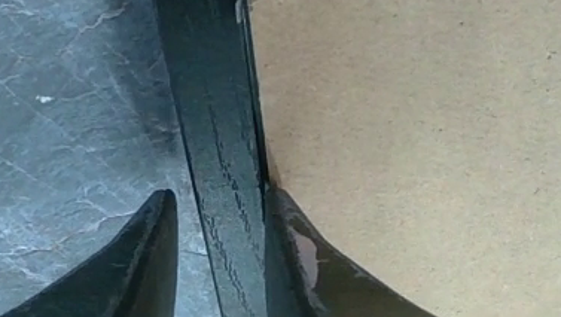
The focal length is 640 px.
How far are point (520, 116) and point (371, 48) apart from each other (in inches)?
1.52

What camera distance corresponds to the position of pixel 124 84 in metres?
0.137

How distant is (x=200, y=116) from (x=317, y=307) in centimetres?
6.2

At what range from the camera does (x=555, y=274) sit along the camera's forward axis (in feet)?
0.593

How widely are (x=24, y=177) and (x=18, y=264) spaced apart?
0.032 metres

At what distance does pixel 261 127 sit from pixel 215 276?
53mm

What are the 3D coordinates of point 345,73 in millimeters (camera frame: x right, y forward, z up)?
(13, 130, 17)

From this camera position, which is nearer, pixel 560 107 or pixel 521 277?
pixel 560 107

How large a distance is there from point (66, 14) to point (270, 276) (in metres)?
0.065

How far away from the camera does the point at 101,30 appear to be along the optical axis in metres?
0.128

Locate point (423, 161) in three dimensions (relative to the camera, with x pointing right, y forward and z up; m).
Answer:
(0.032, 0.148, 0.000)

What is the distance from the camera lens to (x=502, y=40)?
0.129 meters

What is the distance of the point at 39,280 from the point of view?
0.176 m

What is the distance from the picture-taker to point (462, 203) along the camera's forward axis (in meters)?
0.159

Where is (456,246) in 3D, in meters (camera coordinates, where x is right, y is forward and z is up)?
(0.044, 0.169, -0.022)

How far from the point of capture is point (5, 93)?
135mm

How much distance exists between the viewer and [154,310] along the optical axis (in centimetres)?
9.6

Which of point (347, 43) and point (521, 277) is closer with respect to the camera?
point (347, 43)

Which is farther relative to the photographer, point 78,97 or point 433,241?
point 433,241

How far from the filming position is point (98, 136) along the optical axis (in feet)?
0.477

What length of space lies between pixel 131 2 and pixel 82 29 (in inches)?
0.47
